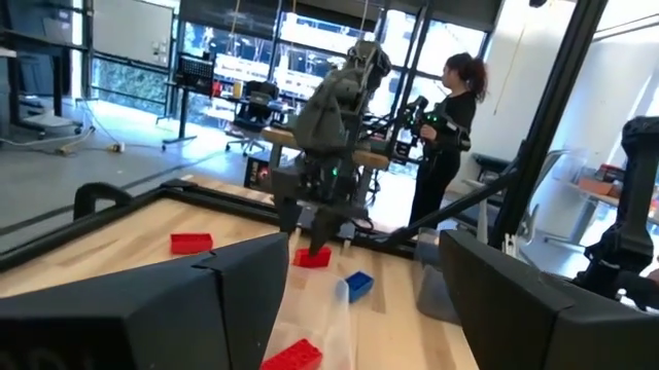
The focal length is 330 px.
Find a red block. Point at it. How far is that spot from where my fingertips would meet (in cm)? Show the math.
Where the fingertips would meet: pixel (363, 246), depth ≈ 11.0 cm
Red block: pixel (188, 243), depth ≈ 54.4 cm
Forward = object depth - fingertip depth = 54.4 - 11.0 = 43.4 cm
Right of the fingertips ≈ -24.6 cm
Down from the fingertips ≈ 7.1 cm
Straight-line distance = √(forward² + right² + down²) = √(43.4² + (-24.6)² + 7.1²) = 50.4 cm
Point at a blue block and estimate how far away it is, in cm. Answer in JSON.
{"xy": [360, 282], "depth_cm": 54.5}
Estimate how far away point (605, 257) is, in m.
0.698
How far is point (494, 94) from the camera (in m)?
3.994
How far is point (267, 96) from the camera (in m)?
3.808
